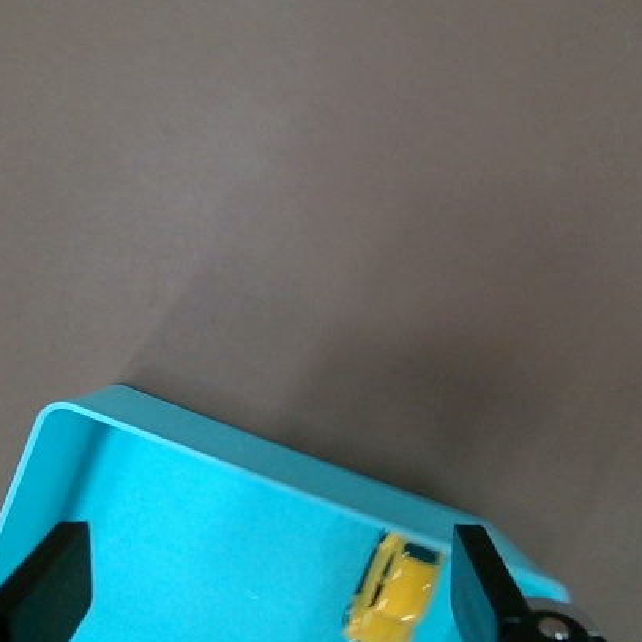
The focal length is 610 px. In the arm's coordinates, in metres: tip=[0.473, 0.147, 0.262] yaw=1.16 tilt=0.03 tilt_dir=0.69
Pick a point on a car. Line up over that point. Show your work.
Car: at (390, 604)
Where the gripper would land: (287, 353)
Gap right in the image ≈ 0.065 m
Gap up in the image ≈ -0.162 m
Image right, in the arm's axes = (cos(yaw), sin(yaw)) = (cos(1.16), sin(1.16)) = (0.399, 0.917)
Image up, in the arm's axes = (-sin(yaw), cos(yaw)) = (-0.917, 0.399)
Move = gap right * image right + gap up * image up = 0.065 * (0.399, 0.917) + (-0.162) * (-0.917, 0.399) = (0.174, -0.005) m
Goal = tip + move = (0.473, 0.147) + (0.174, -0.005) = (0.647, 0.142) m
Length of the move = sqrt(0.174^2 + (-0.005)^2) = 0.174 m
Already lined up (within 0.02 m)? 0.174 >= 0.02, so no
